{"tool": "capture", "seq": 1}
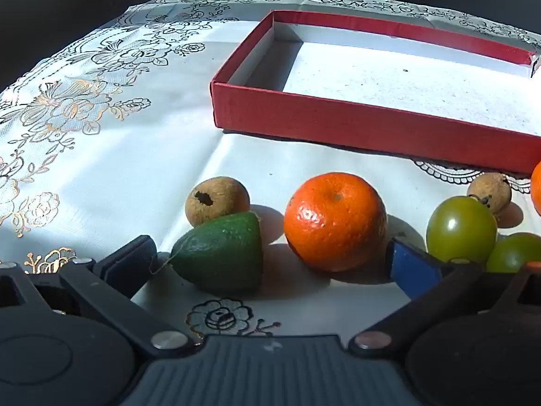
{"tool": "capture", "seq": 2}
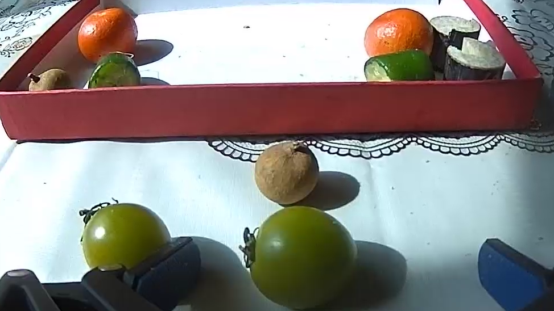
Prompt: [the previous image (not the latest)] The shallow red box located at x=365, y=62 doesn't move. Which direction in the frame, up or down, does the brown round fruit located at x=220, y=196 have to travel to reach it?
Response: up

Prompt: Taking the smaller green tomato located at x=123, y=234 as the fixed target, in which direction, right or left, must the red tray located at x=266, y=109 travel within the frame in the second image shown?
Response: left

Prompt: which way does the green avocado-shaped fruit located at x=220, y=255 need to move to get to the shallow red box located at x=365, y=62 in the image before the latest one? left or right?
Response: right

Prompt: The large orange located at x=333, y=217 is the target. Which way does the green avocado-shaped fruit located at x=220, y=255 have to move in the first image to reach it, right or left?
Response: right

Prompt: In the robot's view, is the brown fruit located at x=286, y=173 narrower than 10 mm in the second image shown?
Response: no

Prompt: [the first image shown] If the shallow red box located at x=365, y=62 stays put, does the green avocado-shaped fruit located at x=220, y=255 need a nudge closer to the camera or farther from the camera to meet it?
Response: farther

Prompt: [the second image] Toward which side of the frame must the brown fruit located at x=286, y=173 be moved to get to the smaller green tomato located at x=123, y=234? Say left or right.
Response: left

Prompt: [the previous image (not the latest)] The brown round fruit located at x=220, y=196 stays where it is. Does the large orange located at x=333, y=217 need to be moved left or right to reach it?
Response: left

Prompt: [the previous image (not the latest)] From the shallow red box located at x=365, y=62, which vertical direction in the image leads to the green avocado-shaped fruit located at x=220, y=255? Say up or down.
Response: down

